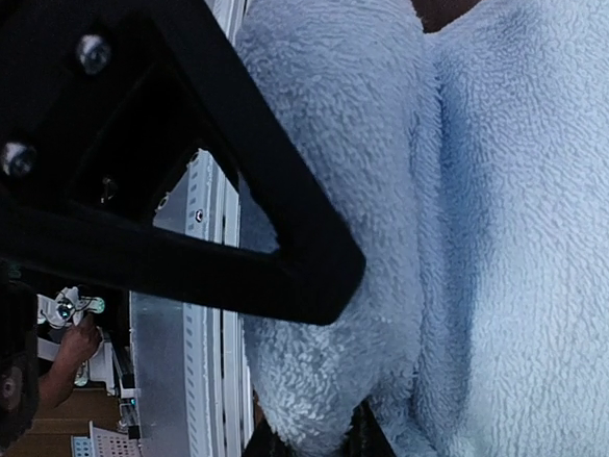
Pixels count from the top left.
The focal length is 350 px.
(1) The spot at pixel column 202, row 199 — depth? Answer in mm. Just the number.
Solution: 266
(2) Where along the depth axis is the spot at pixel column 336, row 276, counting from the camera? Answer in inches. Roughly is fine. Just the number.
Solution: 3
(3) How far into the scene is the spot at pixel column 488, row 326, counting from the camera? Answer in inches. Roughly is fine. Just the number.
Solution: 3
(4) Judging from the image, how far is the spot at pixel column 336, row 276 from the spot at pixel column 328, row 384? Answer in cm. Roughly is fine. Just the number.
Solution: 2
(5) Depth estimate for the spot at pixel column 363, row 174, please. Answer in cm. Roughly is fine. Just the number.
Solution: 7
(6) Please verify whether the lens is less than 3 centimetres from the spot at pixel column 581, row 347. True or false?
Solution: False.
